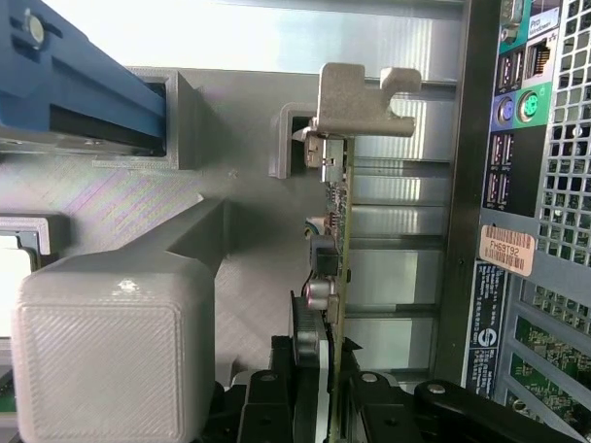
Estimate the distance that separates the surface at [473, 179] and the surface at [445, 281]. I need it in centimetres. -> About 5.4 cm
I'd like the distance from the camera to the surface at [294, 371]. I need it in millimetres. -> About 124 mm
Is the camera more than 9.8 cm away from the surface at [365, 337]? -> Yes
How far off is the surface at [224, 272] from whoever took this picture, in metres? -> About 0.198 m
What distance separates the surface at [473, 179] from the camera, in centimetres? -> About 19.1 cm
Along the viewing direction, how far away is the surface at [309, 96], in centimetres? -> About 18.9 cm
